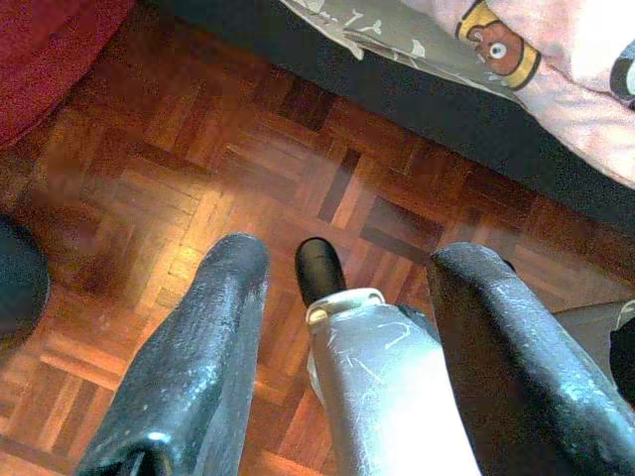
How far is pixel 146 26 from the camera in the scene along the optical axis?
2.094ft

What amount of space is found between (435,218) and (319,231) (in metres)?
0.20

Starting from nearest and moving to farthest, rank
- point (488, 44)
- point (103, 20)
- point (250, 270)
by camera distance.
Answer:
1. point (250, 270)
2. point (488, 44)
3. point (103, 20)

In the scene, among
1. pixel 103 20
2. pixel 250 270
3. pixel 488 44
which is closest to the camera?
pixel 250 270

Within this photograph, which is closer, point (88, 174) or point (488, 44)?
point (488, 44)

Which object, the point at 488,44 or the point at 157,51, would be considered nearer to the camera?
the point at 488,44

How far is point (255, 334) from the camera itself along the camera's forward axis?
82 millimetres

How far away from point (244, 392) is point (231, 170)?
618 mm

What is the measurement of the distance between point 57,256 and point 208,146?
302 mm

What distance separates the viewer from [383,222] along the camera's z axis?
0.68 metres

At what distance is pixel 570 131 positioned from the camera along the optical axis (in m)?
0.31

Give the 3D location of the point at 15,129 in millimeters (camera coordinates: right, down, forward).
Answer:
(-445, -159, 584)

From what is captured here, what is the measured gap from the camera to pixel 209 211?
0.66 metres

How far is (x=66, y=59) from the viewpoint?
1.848ft

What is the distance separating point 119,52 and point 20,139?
209 millimetres

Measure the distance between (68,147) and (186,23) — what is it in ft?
0.90

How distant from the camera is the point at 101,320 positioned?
0.64 m

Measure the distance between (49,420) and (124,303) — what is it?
0.22 meters

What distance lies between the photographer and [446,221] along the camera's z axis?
0.69 m

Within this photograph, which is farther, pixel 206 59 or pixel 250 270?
pixel 206 59

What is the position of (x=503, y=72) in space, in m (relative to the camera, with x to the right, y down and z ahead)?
(0.140, -0.123, 0.295)

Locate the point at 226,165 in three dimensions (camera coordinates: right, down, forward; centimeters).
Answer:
(-15.0, -11.9, 65.9)

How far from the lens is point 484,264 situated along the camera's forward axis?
8.5cm
